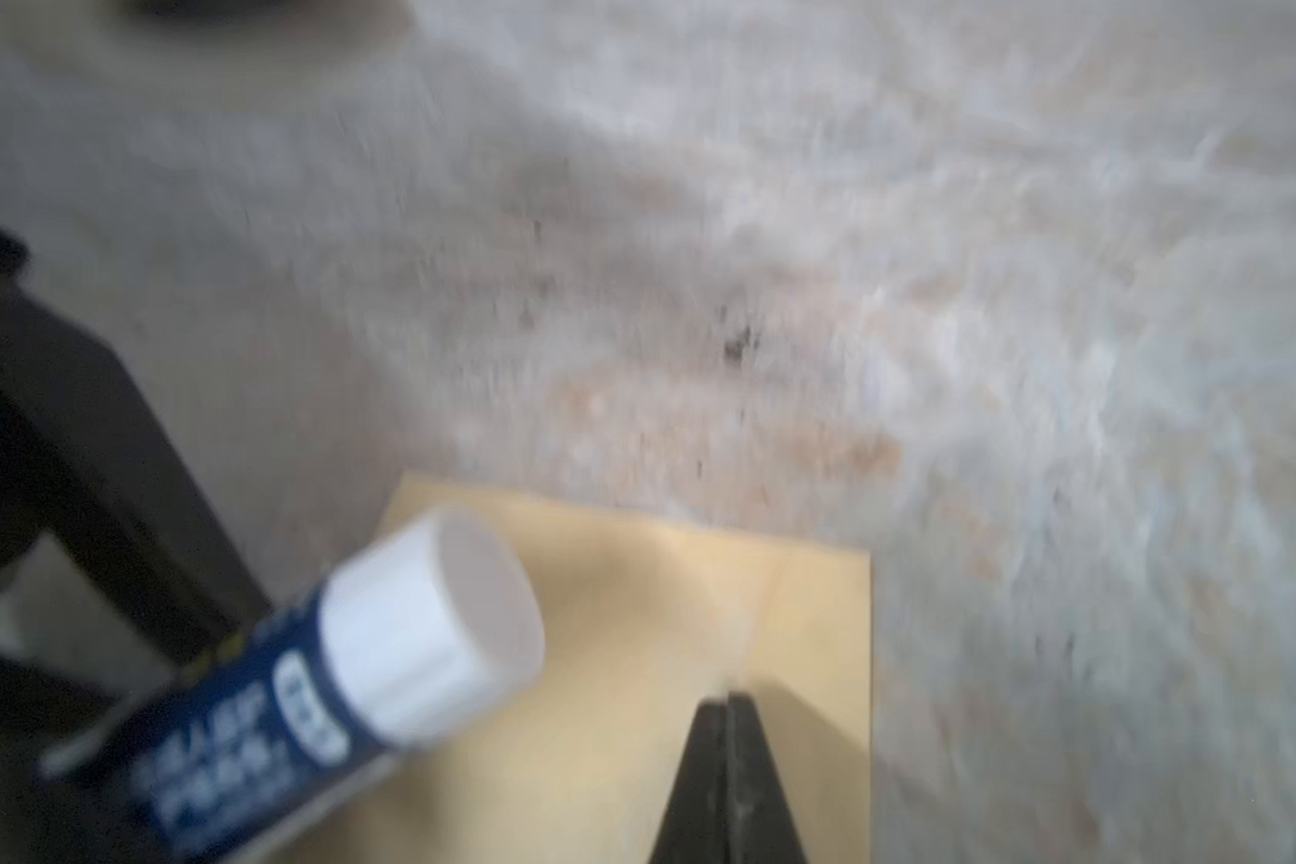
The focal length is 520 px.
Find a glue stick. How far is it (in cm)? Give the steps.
Position in the image: (289, 718)
Edges: (254, 627), (357, 790)
Apparent span = sqrt((357 - 254)^2 + (790 - 627)^2) = 193 px
True span: about 2.2 cm
Depth = focal length * true span / apparent span = 520 * 2.2 / 193 = 5.9 cm
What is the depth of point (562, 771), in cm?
9.4
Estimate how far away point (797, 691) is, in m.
0.10
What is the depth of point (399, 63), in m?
0.21
